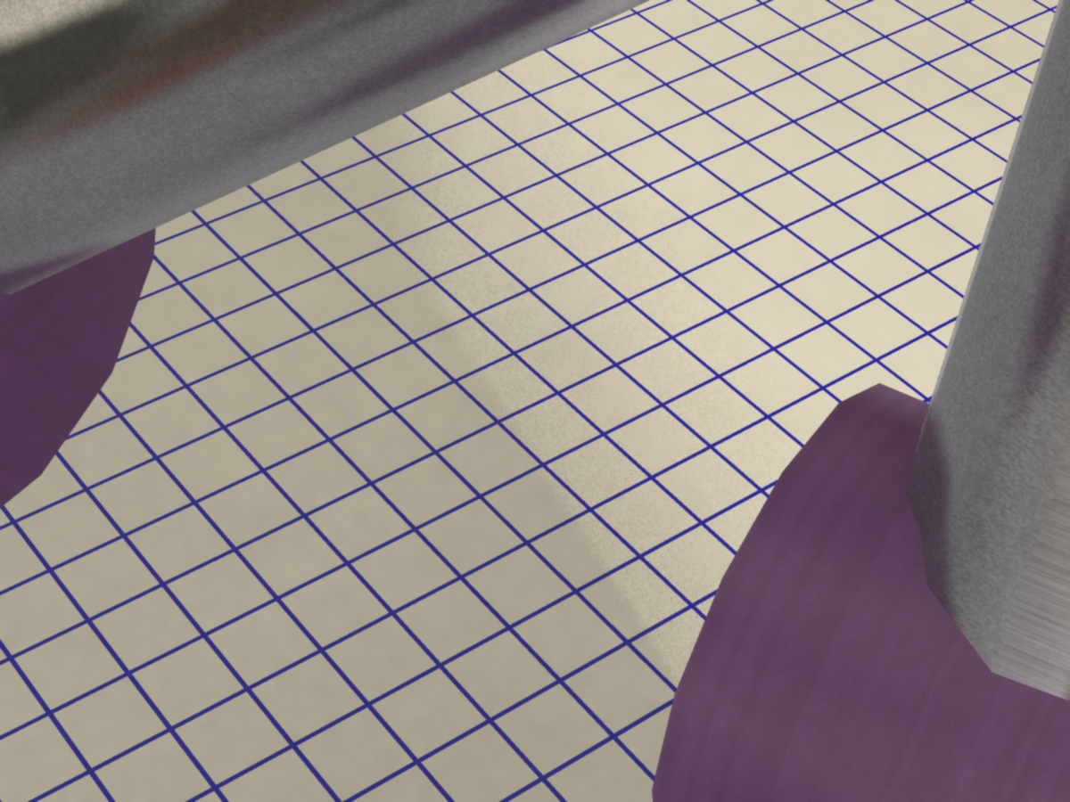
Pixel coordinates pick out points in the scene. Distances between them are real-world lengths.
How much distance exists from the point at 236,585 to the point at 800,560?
12.75 inches

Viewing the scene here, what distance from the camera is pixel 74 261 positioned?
0.926 ft

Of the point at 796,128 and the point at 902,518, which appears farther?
the point at 796,128

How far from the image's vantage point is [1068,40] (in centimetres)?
26.9

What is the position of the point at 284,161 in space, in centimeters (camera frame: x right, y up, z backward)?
(-3.5, 3.3, -27.3)

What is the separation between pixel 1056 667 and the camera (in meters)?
0.282

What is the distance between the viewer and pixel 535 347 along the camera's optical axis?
68.0 centimetres

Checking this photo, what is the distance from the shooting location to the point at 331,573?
23.63 inches

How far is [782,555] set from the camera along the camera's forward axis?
302 millimetres

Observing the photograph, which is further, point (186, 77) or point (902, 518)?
point (902, 518)

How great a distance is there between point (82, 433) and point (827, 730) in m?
0.399

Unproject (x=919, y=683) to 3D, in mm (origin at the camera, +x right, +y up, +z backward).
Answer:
(56, -41, -289)

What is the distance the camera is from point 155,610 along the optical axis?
23.13 inches

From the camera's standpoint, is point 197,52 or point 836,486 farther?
point 836,486

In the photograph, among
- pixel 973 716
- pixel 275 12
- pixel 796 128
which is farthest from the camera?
pixel 796 128

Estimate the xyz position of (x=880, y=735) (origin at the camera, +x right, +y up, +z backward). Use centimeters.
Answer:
(5.1, -4.9, -29.2)

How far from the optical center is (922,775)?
28.9 centimetres

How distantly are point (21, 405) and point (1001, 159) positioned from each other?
0.546 m

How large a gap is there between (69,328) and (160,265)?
41.5 cm

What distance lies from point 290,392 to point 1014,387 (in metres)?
0.411

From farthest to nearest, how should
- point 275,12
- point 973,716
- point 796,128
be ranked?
1. point 796,128
2. point 973,716
3. point 275,12

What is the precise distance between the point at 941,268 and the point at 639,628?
0.690 ft

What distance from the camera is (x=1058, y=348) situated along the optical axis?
0.888ft
